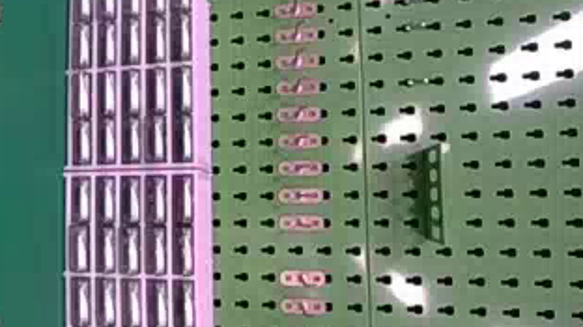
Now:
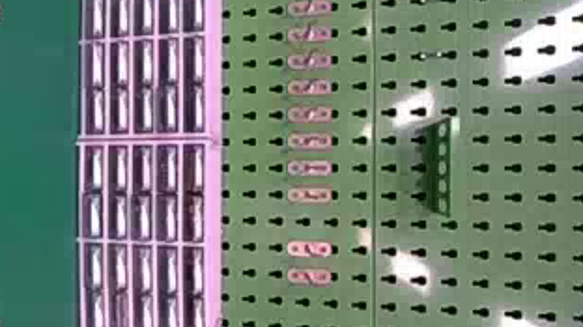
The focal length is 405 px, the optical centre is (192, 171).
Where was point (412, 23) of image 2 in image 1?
[398, 50]
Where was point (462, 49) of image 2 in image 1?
[448, 75]
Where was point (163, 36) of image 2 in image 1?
[150, 66]
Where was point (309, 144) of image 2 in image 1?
[299, 172]
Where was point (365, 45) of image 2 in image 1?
[353, 72]
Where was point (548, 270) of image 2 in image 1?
[546, 296]
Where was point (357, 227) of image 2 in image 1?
[351, 255]
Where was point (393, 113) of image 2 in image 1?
[383, 139]
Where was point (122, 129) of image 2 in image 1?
[109, 160]
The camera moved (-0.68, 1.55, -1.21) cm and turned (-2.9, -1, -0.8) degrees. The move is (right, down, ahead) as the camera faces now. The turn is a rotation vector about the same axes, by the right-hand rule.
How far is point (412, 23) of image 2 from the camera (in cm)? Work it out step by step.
In image 1: (398, 50)
Lens distortion: small
With the camera's turn undone = (398, 50) rotated by (2.9, 1, 0.8) degrees = (412, 29)
Disparity in y = 29 − 23 = 6 px, too small to triangulate
Depth by eye ≈ 71.8 cm
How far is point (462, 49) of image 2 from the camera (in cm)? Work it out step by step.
In image 1: (448, 75)
Lens distortion: small
With the camera's turn undone = (448, 75) rotated by (2.9, 1, 0.8) degrees = (463, 56)
Disparity in y = 56 − 49 = 7 px, too small to triangulate
Depth by eye ≈ 70.1 cm
